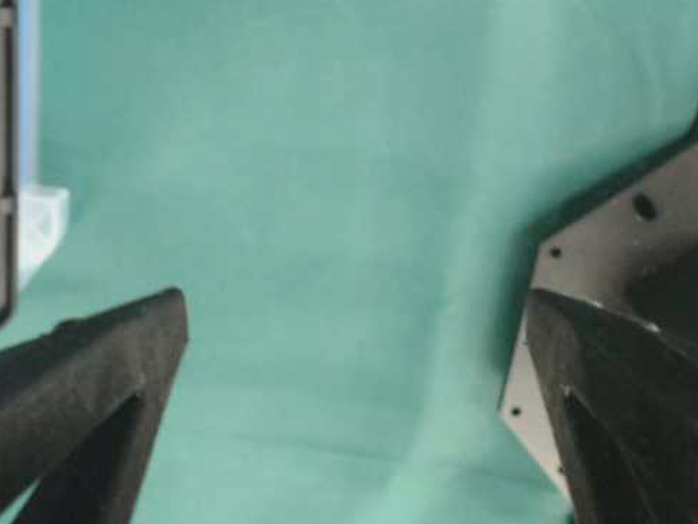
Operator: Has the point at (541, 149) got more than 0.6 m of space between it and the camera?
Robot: no
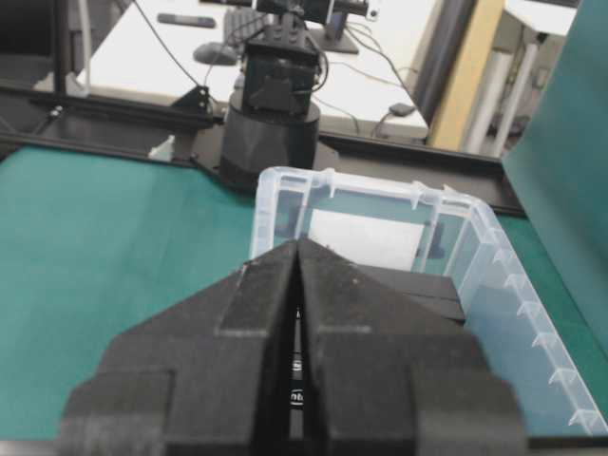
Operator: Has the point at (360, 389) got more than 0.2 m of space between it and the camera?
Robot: no
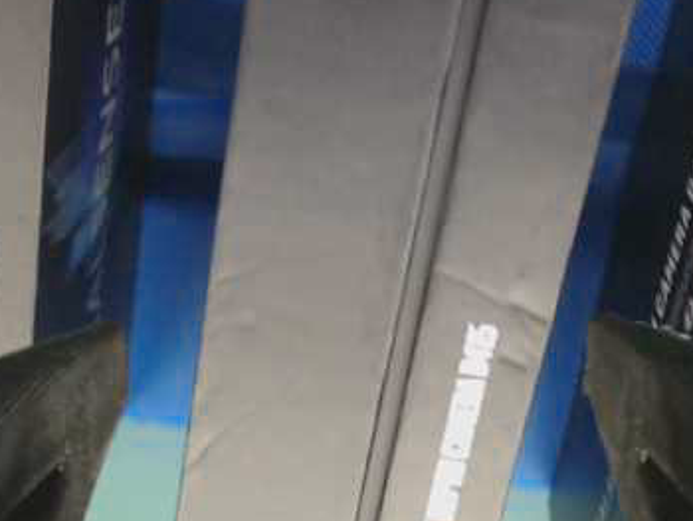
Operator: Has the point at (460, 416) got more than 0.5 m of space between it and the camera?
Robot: no
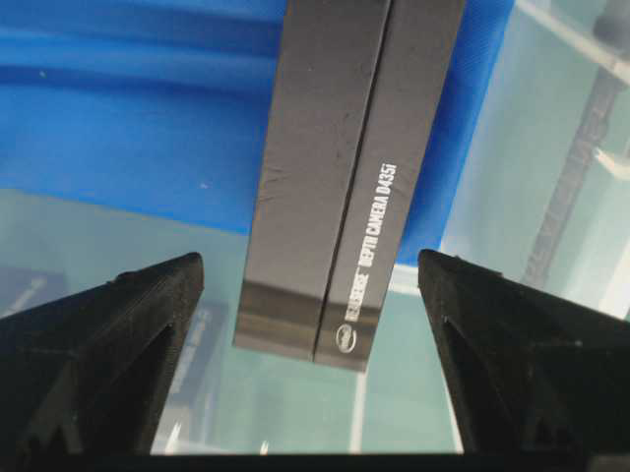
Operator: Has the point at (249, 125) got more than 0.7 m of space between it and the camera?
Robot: no
